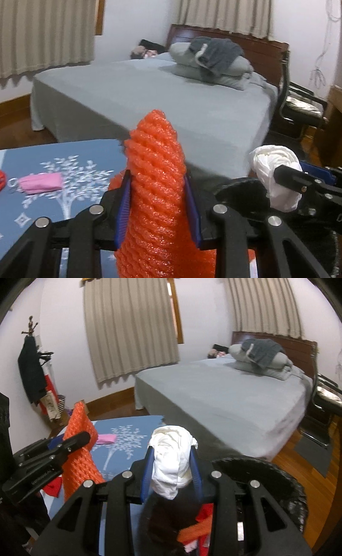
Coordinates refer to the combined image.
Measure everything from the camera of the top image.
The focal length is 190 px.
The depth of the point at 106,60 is 2.4 m.
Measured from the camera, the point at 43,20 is 1.3 m away.
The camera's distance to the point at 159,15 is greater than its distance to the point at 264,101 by 1.3 m.
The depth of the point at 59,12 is 1.4 m.
